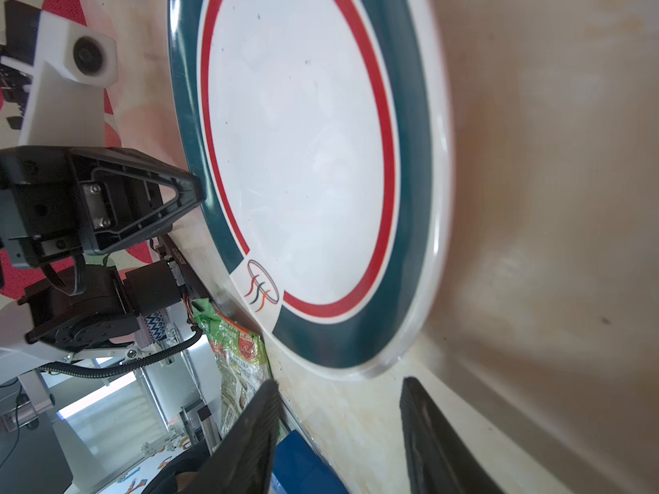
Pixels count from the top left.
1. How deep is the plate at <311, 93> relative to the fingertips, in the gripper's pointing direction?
1.4 inches.
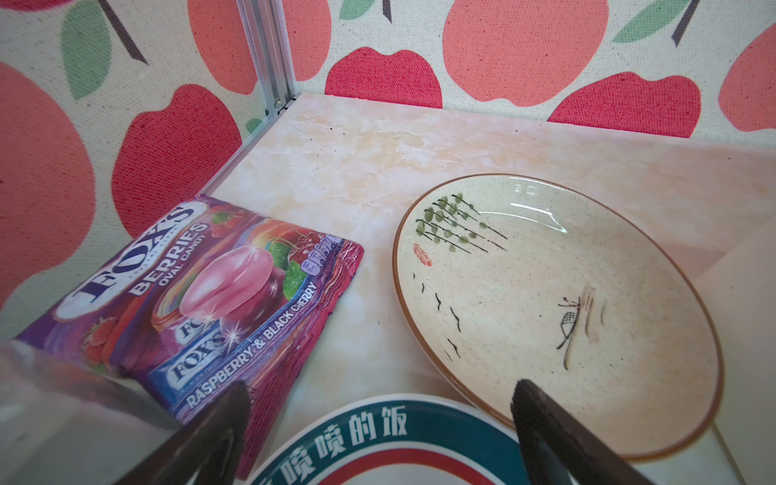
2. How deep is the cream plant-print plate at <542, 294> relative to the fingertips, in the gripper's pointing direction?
3.3 inches.
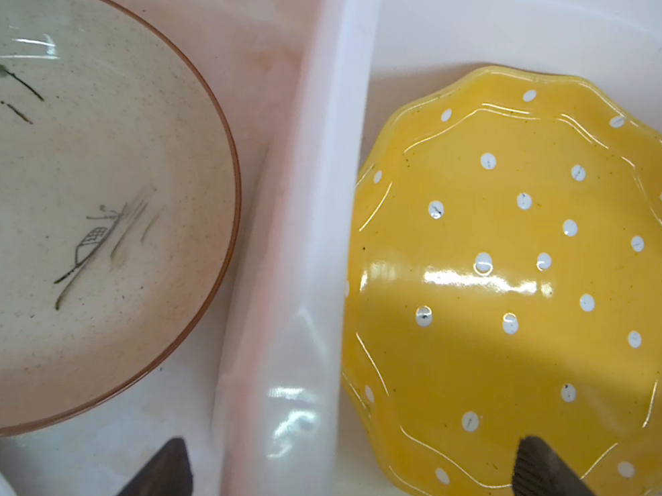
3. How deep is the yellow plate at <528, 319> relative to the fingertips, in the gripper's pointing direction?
3.4 inches.
